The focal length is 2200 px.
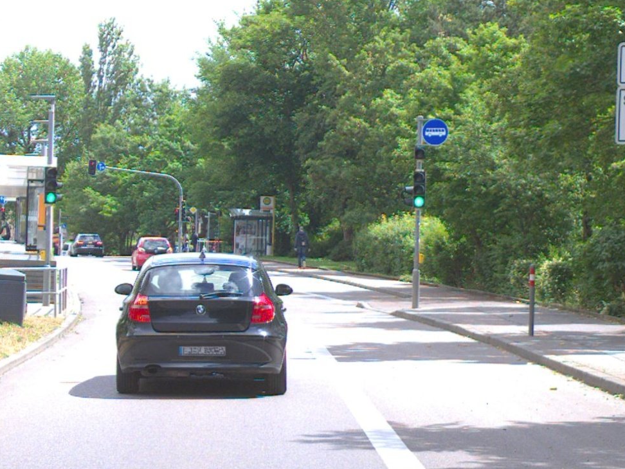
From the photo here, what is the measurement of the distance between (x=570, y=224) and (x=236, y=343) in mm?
35299

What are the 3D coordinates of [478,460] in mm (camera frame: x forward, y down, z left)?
(15762, 1603, -1190)

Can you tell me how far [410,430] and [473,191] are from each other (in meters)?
40.5

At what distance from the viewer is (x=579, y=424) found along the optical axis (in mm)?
18883

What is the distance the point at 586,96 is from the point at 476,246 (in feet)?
121

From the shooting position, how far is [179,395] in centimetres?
2191

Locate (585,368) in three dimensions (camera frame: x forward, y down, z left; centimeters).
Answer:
(2579, 155, -318)

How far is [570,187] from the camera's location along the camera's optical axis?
150 ft

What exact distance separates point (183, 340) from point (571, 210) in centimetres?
3467

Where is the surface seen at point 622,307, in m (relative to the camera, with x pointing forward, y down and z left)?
(40.73, 1.34, -5.70)

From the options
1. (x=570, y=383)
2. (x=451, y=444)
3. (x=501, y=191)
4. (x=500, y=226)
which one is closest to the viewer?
(x=451, y=444)

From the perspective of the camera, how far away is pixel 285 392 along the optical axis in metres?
21.3

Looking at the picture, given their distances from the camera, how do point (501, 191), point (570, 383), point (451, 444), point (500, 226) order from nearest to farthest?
point (451, 444), point (570, 383), point (501, 191), point (500, 226)

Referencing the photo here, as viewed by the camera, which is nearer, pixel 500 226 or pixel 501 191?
pixel 501 191

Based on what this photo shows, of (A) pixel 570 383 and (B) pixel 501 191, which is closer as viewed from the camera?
(A) pixel 570 383

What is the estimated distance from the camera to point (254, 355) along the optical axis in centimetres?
2085

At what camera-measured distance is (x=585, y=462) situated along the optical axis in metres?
15.8

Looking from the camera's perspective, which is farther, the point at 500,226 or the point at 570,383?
the point at 500,226

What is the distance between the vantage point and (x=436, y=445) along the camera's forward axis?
16.8 m

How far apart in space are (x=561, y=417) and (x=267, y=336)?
2.91m

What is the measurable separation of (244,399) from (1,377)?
3124 millimetres

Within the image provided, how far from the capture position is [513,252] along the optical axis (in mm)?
57329

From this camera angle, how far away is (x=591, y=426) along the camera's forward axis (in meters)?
19.1
